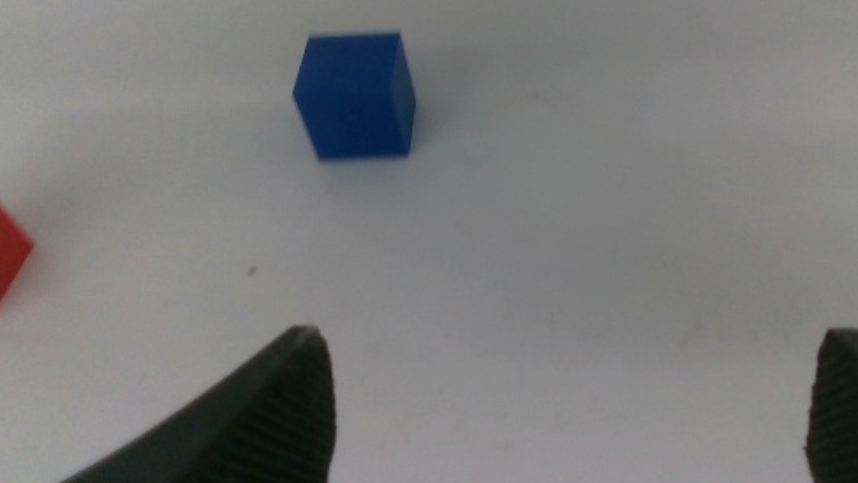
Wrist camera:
The sideways correction needed to align the end effector with the red cube seen at 0,244 is 25.5 centimeters to the left.
Straight-line range from the fingertips to the blue cube seen at 353,90: 30.8 centimeters.
Along the tool axis, the red cube seen at 0,244 sits beyond the tool tip by 23.5 centimeters.
